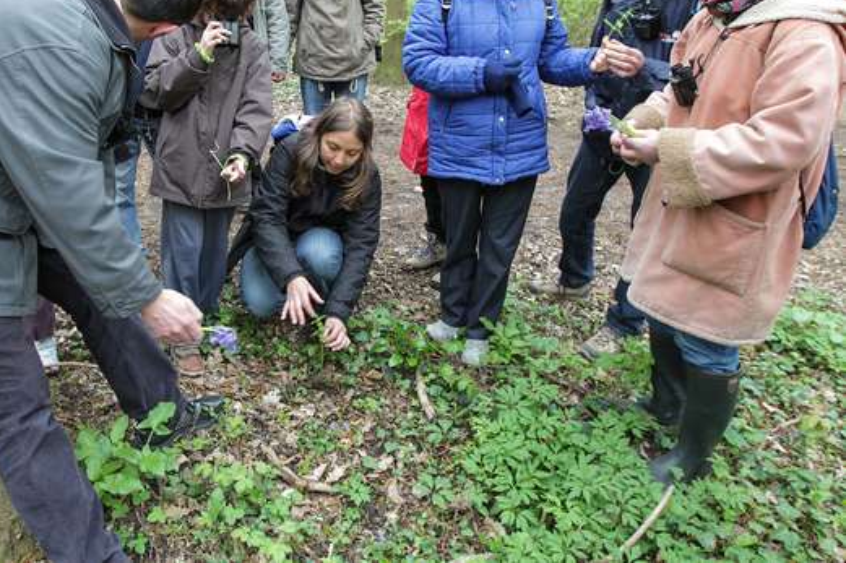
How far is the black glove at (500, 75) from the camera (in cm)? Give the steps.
Edges: (483, 71), (521, 71)
True span ≈ 17.7 cm
Apparent span = 521 − 483 = 38 px
Focal length ≈ 620 px
Distance = focal length × true span / apparent span = 620 × 17.7 / 38 = 288.8 cm
